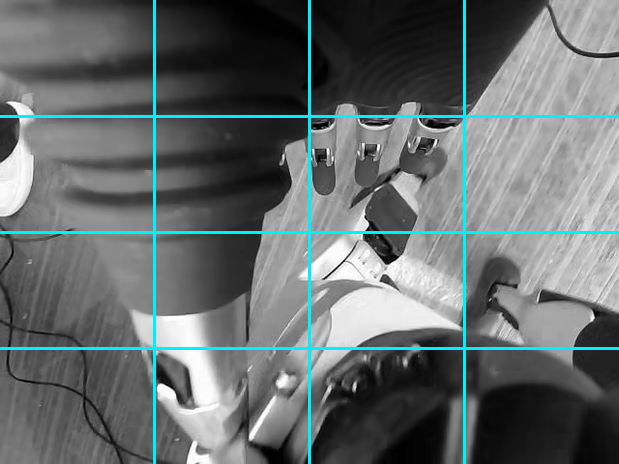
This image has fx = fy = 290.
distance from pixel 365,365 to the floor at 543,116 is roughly 71.0 centimetres
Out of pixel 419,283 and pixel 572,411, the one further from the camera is pixel 419,283.
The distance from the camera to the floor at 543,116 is 56.0 centimetres.
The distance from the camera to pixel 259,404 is 10.3 centimetres.
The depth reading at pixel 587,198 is 57.3 centimetres.
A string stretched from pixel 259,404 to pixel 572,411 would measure 8.8 centimetres.
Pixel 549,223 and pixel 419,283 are 28.1 centimetres apart.
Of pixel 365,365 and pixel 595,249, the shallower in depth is pixel 365,365.
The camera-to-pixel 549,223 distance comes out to 58.8 centimetres.
